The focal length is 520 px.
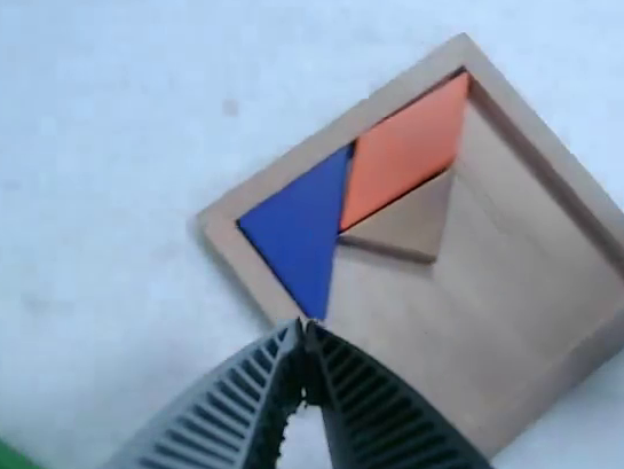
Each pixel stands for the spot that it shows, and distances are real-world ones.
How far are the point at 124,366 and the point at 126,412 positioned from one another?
15 mm

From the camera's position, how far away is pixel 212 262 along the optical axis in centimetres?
18.0

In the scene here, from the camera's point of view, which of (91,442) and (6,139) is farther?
(6,139)

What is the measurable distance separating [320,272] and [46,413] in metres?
0.101

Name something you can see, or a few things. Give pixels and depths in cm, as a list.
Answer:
- square wooden tray (503, 279): 17.5 cm
- blue triangle (299, 228): 17.5 cm

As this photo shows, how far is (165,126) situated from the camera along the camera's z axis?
191 millimetres

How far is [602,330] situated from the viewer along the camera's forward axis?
0.169m

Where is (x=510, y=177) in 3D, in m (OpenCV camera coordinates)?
(0.070, -0.020, 0.181)

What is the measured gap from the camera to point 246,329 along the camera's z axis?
0.573ft

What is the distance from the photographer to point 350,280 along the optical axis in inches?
6.94

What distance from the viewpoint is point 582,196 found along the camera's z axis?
0.178m

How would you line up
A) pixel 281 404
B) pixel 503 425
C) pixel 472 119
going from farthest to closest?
pixel 472 119
pixel 503 425
pixel 281 404

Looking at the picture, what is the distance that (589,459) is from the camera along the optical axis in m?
0.165

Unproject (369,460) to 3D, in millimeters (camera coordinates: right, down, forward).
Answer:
(9, 37, 85)

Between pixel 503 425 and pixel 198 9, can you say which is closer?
pixel 503 425

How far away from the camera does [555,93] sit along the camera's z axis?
0.189 m

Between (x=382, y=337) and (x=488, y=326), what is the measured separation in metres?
0.036

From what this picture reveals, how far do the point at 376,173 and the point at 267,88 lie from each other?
52mm
